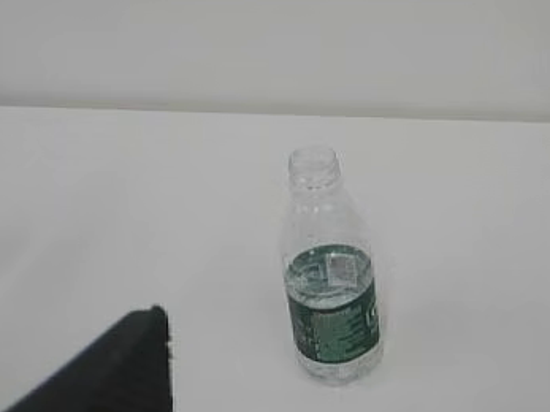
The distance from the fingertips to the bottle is 36 cm.
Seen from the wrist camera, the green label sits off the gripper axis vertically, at 23 cm down.
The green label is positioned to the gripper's left.
